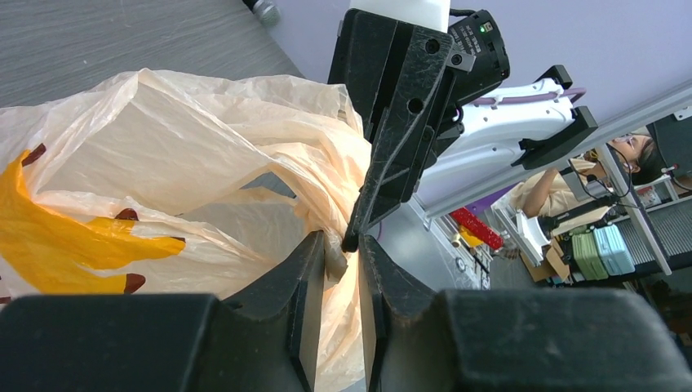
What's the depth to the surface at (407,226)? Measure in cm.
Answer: 77.5cm
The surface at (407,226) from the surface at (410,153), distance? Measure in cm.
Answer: 58.8cm
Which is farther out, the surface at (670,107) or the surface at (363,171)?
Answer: the surface at (670,107)
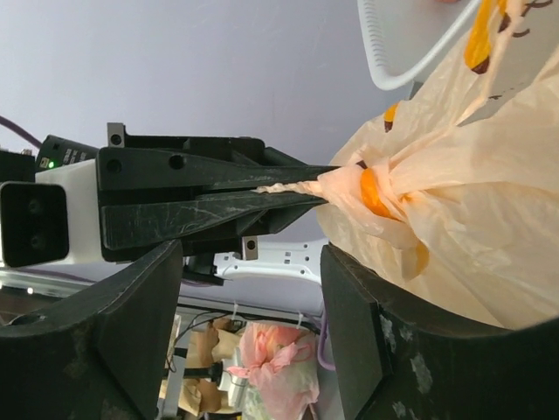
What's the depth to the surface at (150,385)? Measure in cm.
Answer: 10.6cm
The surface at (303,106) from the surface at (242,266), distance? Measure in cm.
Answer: 35.9cm
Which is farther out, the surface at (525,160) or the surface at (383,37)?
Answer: the surface at (383,37)
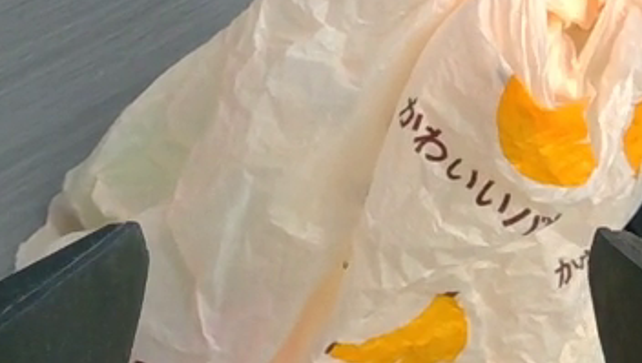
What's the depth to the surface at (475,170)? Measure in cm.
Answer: 21.8cm
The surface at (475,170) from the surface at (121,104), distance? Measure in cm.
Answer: 27.7cm
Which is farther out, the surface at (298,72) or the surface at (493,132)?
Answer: the surface at (298,72)
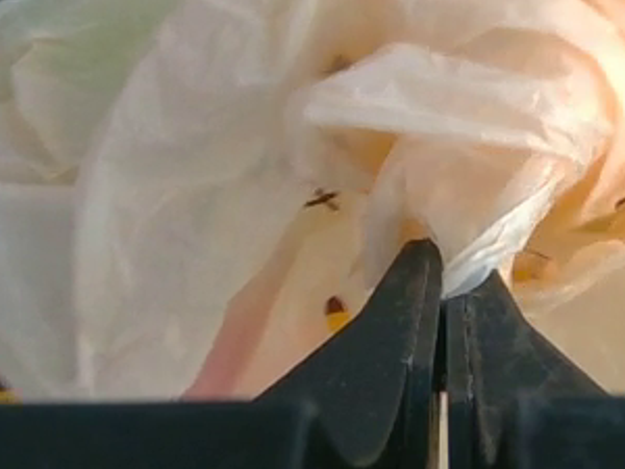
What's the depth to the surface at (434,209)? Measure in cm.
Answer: 12.9cm
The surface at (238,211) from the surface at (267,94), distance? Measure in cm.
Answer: 2.4cm
